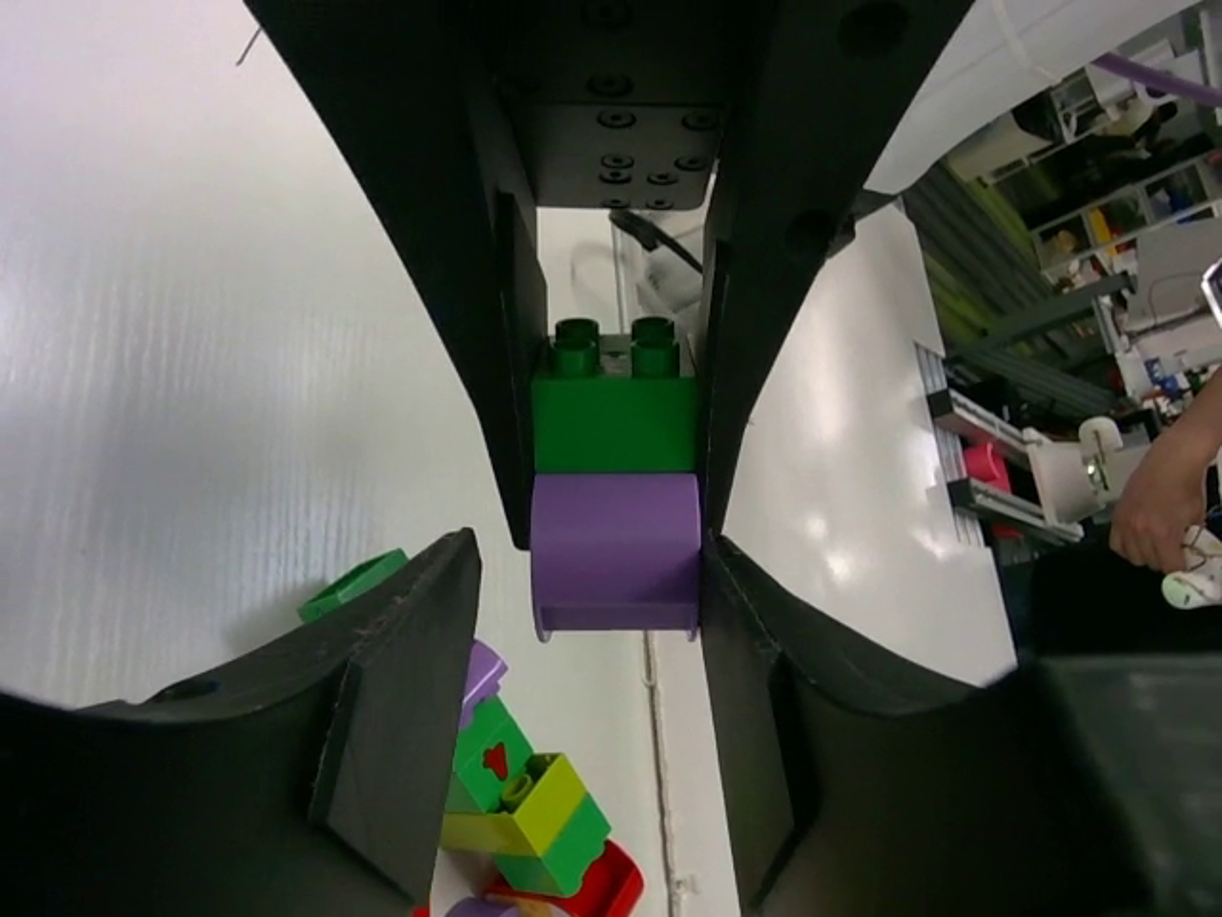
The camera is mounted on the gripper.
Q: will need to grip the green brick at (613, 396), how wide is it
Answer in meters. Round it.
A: 0.03 m
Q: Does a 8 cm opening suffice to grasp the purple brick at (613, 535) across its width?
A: Yes
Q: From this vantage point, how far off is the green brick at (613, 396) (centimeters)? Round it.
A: 14 cm
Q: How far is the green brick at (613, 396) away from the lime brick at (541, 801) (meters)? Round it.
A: 0.19 m
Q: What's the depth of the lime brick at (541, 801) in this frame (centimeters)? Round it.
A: 27 cm
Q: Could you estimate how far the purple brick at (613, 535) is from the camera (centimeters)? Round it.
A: 14 cm
